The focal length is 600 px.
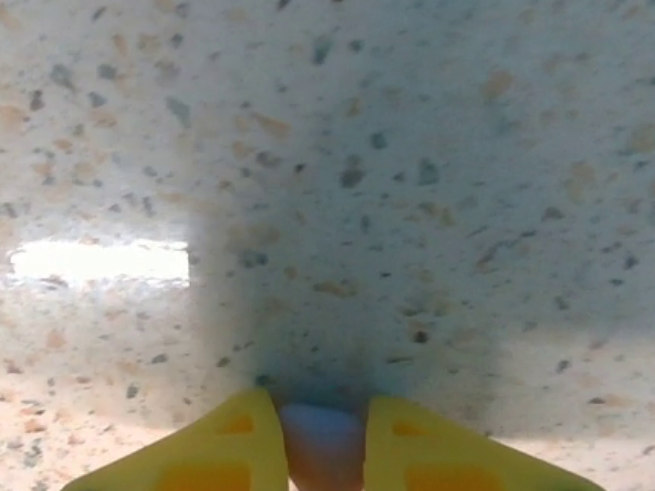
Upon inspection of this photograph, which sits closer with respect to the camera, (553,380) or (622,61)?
(622,61)

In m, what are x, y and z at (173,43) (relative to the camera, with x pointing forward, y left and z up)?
(0.071, 0.019, 0.025)

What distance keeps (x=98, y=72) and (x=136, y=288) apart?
3.1 centimetres

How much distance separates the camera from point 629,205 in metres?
0.079

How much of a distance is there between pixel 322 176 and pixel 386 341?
1.09 inches

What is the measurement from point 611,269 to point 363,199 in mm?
36

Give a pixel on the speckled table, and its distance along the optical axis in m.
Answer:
[286,65], 0.072 m

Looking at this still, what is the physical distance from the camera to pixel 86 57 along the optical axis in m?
0.072

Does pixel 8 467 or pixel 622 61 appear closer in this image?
pixel 622 61

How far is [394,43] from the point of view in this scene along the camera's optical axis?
7.0cm

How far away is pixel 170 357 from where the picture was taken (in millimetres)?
93

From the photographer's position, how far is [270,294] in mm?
87

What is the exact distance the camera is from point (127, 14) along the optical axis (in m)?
0.070

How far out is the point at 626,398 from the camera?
94mm

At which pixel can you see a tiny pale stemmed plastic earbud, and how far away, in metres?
(322, 444), 0.086 metres

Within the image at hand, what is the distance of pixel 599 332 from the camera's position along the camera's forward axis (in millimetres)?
88

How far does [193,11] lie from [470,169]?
40mm

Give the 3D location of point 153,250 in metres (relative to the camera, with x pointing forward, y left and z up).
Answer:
(0.084, 0.024, -0.001)
